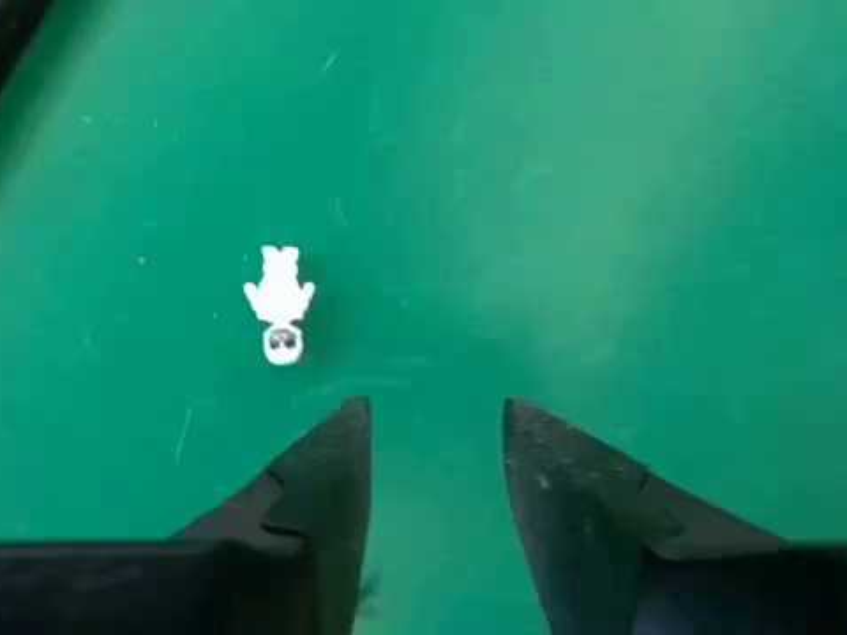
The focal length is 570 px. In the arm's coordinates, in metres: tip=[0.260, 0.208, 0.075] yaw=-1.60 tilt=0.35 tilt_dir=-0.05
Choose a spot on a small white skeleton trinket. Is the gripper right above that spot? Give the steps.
Small white skeleton trinket: pixel (279, 297)
Spot straight below the gripper: (418, 381)
Error right in the picture ~ -0.044 m
Error up in the picture ~ 0.028 m
Picture right, in the arm's axes = (cos(yaw), sin(yaw)) = (cos(-1.60), sin(-1.60)) = (-0.029, -1.000)
Picture up, in the arm's axes = (-sin(yaw), cos(yaw)) = (1.000, -0.029)
Move = error right * picture right + error up * picture up = -0.044 * (-0.029, -1.000) + 0.028 * (1.000, -0.029) = (0.029, 0.043) m
Goal = tip + move = (0.260, 0.208) + (0.029, 0.043) = (0.289, 0.251) m
Length of the move = sqrt(0.029**2 + 0.043**2) = 0.052 m
Lined up (within 0.02 m)? 0.052 >= 0.02, so no
